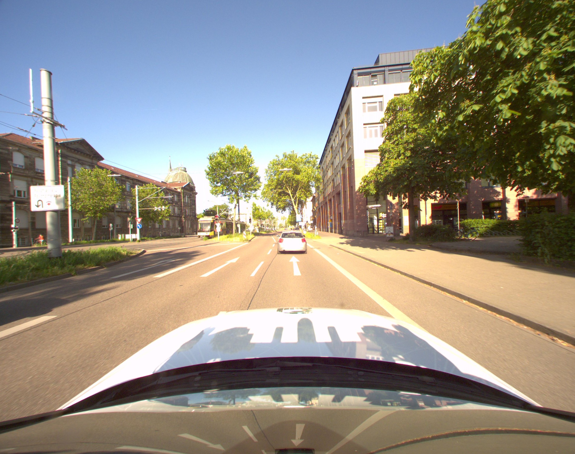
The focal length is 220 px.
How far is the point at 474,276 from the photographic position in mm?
5687

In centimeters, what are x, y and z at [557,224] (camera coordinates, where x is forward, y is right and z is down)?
(610, 755, -4)

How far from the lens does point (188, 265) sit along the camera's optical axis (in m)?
9.05

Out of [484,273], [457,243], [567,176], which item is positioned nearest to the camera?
[484,273]

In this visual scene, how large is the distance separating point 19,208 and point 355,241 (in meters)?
48.3

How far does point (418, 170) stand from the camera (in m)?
12.5

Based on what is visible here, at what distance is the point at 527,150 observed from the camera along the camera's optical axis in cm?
610

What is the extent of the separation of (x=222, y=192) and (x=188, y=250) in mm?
18272

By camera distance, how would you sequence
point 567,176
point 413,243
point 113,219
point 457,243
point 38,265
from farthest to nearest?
1. point 113,219
2. point 413,243
3. point 457,243
4. point 567,176
5. point 38,265

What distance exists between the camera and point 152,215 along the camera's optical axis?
49015 mm

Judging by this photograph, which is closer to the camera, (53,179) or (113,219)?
(53,179)

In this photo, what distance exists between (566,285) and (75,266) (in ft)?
45.9

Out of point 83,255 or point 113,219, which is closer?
point 83,255

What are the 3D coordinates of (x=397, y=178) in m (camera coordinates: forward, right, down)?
(13.90, 6.82, -3.03)

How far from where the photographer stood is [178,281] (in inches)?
255

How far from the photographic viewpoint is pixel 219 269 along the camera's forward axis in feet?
27.3

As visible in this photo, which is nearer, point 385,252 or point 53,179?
point 385,252

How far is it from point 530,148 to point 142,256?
1725 centimetres

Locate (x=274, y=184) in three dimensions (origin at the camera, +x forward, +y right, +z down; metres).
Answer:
(47.91, -3.72, -9.15)

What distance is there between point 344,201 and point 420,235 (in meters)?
17.1

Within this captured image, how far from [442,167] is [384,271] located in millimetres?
9312

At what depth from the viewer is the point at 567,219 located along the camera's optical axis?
6015 mm

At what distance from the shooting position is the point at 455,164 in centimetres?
935
